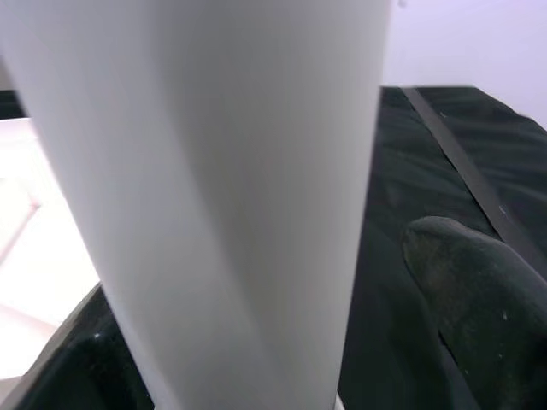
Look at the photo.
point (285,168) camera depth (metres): 0.10
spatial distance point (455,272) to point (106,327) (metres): 0.07
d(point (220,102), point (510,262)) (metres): 0.07
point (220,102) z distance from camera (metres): 0.09
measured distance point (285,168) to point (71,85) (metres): 0.09
